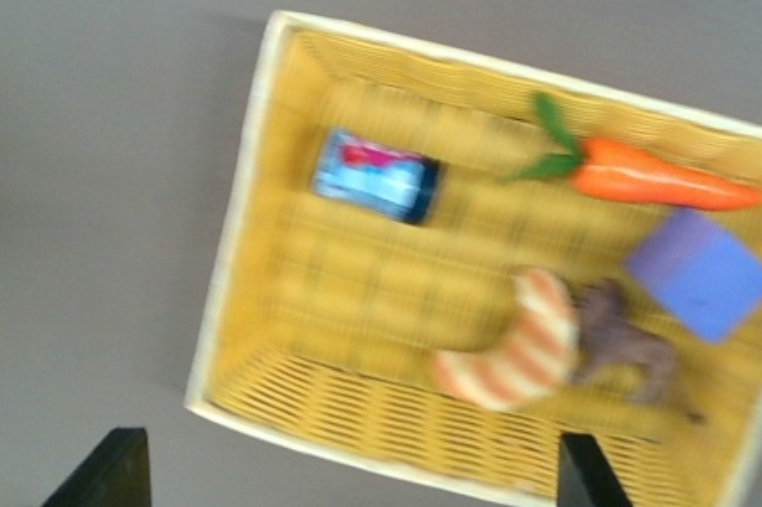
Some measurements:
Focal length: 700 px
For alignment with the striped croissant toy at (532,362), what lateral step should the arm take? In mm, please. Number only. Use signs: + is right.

103

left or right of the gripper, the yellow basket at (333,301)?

left

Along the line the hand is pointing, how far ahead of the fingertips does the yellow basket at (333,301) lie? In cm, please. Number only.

35.0

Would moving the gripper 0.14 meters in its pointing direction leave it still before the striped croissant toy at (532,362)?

Yes.

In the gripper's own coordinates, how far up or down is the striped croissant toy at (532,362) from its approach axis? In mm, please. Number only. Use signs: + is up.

-96

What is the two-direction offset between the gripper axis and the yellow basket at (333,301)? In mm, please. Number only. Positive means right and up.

(-41, -60)

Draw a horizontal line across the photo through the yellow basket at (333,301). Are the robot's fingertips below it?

Yes.

